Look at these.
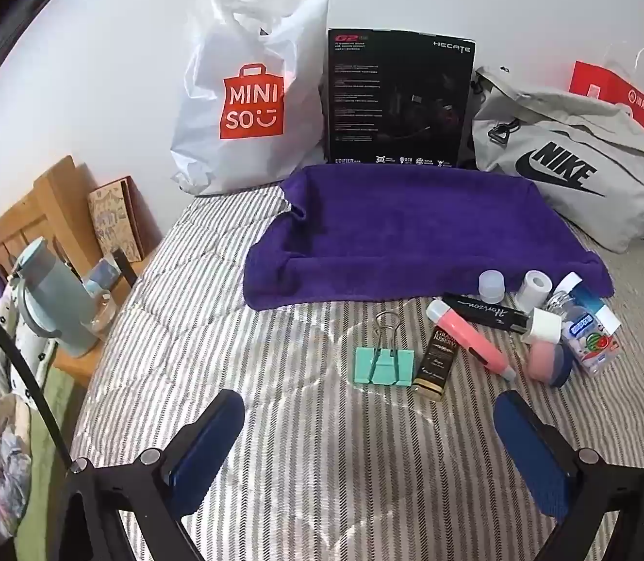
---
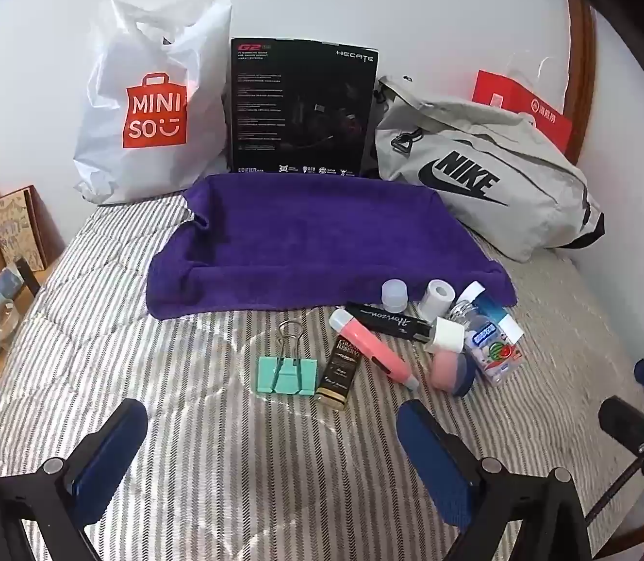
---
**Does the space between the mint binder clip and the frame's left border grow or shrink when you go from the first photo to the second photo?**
shrink

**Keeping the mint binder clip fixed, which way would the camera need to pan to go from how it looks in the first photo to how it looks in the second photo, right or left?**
right

